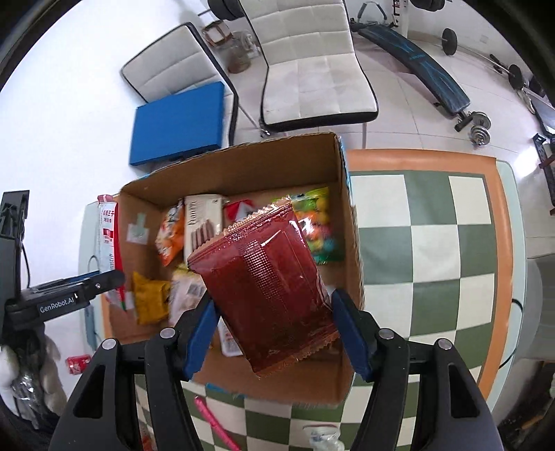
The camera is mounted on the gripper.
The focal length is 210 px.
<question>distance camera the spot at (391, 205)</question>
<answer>Its depth is about 0.249m.</answer>
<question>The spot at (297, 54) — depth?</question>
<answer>The depth is 0.662m.</answer>
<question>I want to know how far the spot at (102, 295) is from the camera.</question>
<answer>0.417m, roughly.</answer>
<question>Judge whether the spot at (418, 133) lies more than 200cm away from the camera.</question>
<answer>No</answer>
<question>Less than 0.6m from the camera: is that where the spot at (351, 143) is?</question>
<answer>No</answer>
